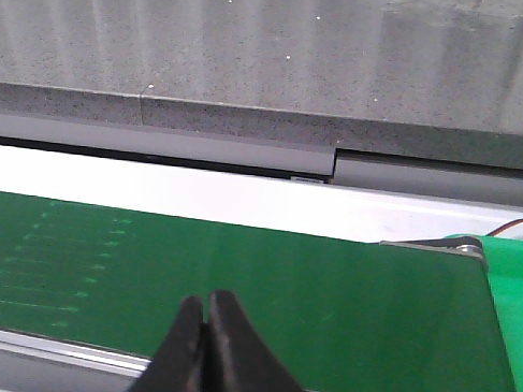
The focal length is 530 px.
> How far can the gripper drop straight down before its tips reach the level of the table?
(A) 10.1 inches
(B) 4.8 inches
A
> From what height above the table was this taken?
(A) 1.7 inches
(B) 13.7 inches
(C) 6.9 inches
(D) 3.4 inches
B
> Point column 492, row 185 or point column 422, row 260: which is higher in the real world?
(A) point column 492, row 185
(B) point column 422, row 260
B
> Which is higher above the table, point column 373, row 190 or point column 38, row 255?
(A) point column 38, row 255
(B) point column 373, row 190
A
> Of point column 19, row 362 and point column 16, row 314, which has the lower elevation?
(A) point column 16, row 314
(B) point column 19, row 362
B
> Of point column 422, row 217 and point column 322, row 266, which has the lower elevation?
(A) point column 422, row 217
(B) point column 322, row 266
A
